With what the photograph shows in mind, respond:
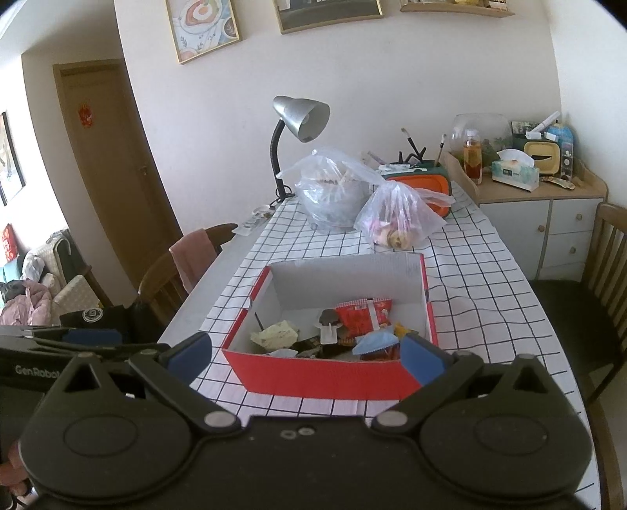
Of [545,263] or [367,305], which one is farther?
[545,263]

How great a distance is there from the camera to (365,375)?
324mm

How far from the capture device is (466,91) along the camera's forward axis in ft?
2.702

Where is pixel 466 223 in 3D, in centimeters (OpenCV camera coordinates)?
(41.9, -11.8, 69.2)

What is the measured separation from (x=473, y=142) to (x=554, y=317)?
630mm

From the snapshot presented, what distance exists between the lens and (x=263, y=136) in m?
1.062

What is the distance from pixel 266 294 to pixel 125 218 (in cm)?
220.3

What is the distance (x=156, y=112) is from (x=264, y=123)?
20.69 inches

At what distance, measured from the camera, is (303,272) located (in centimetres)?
52.1

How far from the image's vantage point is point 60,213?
1465 millimetres

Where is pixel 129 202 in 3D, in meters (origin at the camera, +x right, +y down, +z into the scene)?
(-1.554, -0.566, 2.148)

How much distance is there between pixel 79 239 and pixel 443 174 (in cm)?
220.0

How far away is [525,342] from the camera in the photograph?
14.08 inches

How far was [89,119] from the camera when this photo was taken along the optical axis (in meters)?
1.638

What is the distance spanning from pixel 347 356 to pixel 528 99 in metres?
1.183

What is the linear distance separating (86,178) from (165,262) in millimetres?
1585

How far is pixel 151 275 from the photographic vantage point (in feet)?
2.719

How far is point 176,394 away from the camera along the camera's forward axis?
63 millimetres

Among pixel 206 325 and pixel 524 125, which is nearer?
pixel 206 325

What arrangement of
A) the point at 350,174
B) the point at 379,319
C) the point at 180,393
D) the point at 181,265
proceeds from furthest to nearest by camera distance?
the point at 181,265
the point at 350,174
the point at 379,319
the point at 180,393

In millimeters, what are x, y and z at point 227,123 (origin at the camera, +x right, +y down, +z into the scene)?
(-326, -580, 1050)

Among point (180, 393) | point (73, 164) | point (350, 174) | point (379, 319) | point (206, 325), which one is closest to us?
point (180, 393)

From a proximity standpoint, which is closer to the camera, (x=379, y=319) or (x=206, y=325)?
(x=379, y=319)
